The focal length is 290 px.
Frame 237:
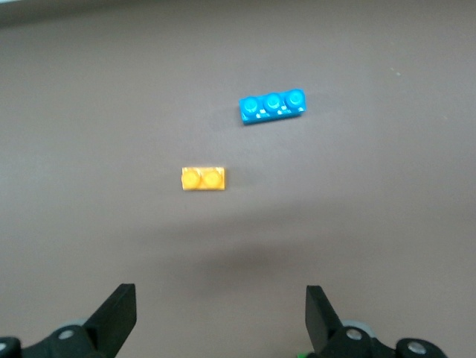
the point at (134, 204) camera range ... 46.7cm
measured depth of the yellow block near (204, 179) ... 41.2cm
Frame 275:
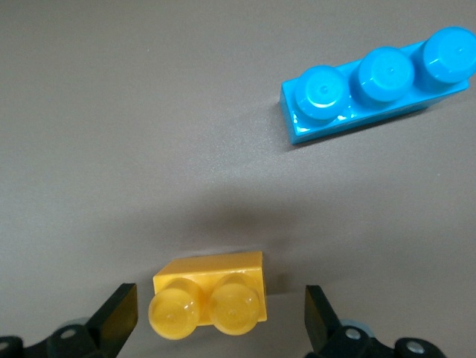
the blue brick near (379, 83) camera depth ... 13.5cm
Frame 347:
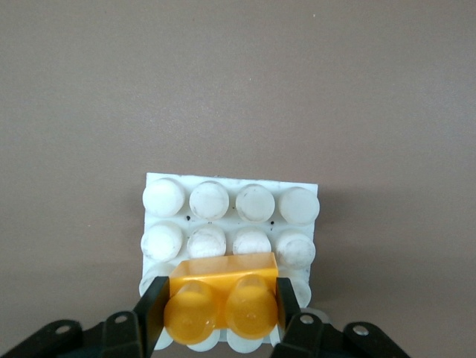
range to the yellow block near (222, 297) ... 15.2cm
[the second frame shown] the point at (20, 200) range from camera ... 20.5cm
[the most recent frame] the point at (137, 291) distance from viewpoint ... 22.1cm
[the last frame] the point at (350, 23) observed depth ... 20.9cm
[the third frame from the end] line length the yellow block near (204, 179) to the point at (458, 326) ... 47.0cm
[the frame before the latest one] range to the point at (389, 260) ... 18.9cm
